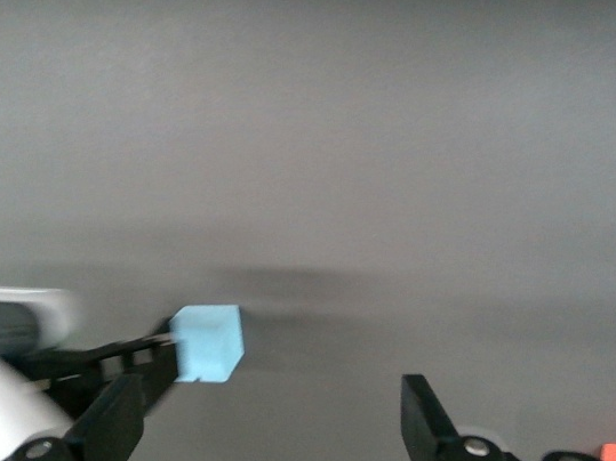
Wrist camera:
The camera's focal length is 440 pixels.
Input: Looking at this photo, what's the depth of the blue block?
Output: It's about 0.416 m away.
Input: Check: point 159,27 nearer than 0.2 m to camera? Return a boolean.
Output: False
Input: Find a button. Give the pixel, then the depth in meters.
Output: I don't see a button.
